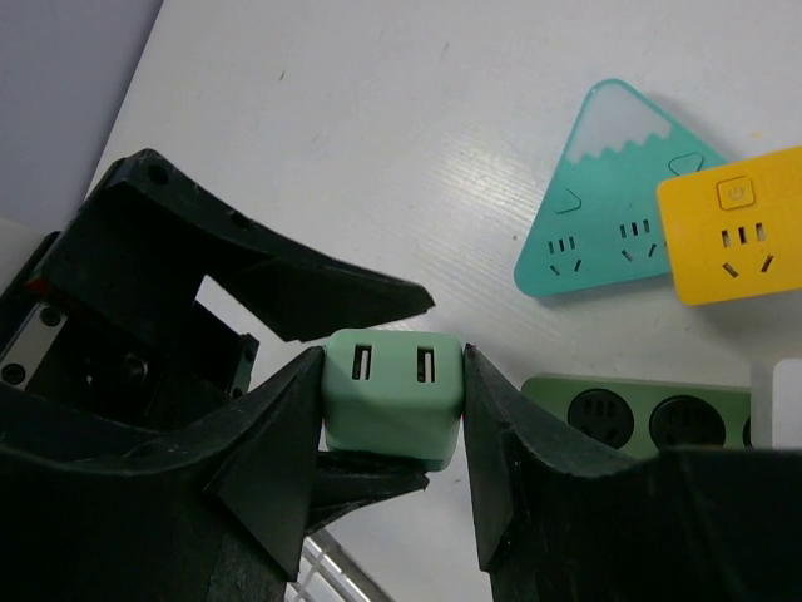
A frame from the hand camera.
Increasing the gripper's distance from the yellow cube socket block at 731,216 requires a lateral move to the left.
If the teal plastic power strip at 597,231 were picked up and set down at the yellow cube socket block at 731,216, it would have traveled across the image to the right.
